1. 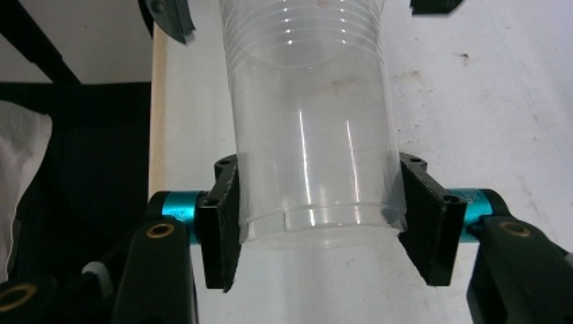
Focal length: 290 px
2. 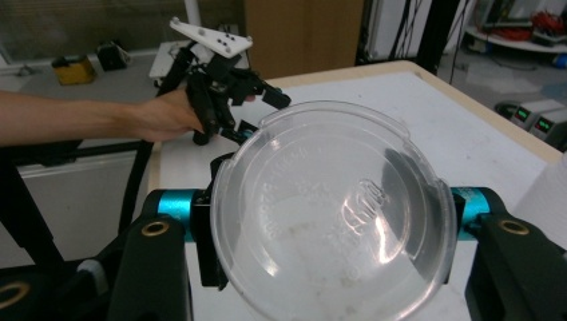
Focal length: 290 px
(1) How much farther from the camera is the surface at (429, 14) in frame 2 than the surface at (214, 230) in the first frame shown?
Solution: 1.161 m.
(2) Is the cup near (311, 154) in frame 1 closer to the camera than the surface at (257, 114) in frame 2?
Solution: Yep.
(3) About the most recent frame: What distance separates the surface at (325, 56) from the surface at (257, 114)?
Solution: 1.567 m.
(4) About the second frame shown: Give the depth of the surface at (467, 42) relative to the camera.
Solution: 2.304 m.
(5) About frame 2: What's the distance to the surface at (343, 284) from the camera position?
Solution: 0.077 m.
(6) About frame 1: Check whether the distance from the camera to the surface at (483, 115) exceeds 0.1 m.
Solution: Yep.
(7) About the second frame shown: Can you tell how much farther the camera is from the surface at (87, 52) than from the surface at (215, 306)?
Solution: 1.899 m.
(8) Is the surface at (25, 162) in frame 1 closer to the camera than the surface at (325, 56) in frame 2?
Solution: Yep.
